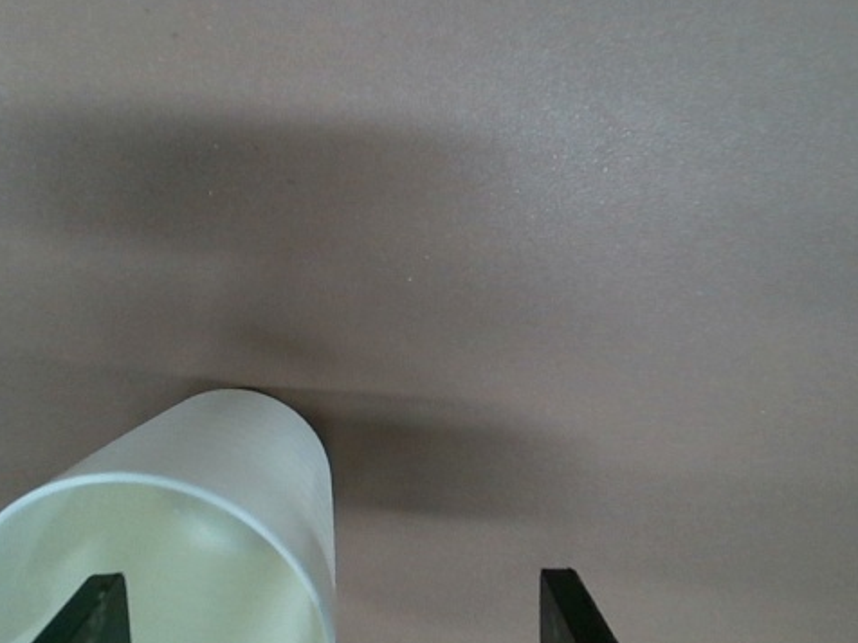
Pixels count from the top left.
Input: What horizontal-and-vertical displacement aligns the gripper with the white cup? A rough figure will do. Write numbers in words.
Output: Left three centimetres, down two centimetres
